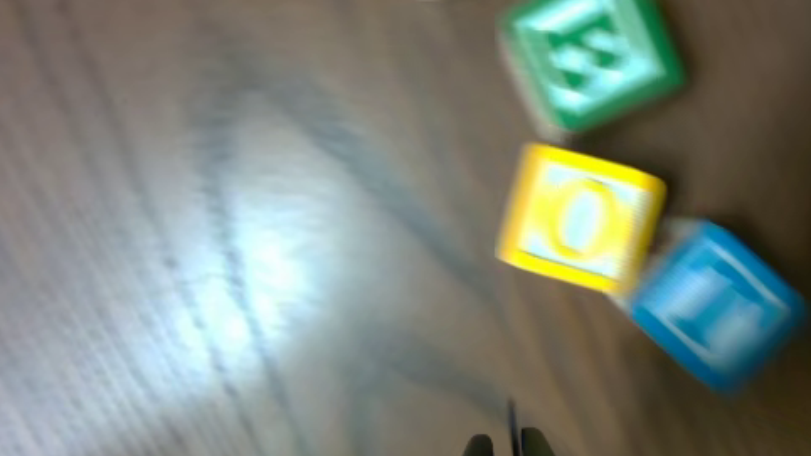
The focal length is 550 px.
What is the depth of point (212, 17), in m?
0.158
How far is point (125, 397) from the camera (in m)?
0.175
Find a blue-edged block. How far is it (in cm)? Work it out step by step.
Pixel: (714, 307)
Opposite edges: (664, 261), (770, 356)
Size in the image = √((770 − 664)² + (356 − 261)²) = 142 px
Actual size ≈ 3.5 cm
Distance = focal length × actual size ÷ size in the image = 550 × 3.5 ÷ 142 = 13.6 cm
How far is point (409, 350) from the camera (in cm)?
16.6
